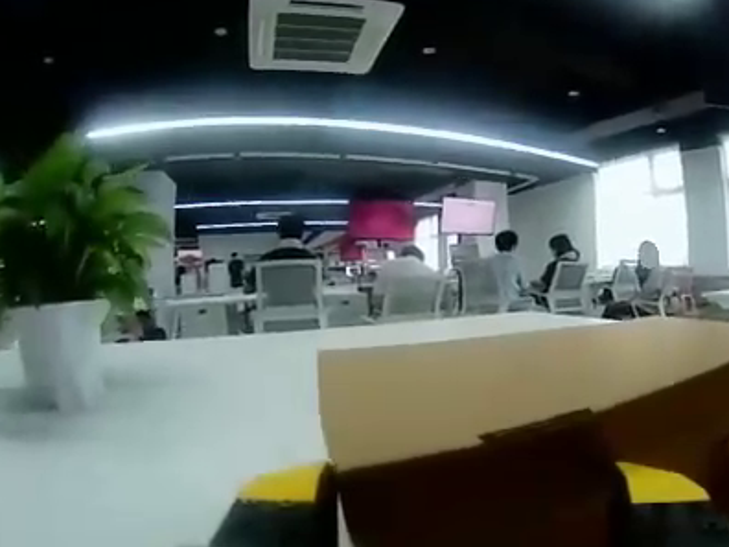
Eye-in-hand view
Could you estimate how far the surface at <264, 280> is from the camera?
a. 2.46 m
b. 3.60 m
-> a
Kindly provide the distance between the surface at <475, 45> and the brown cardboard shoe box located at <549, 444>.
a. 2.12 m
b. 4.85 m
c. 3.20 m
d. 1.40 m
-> c
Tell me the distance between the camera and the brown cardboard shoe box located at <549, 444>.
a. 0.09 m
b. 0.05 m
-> a
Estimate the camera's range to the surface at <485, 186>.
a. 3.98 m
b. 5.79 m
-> b
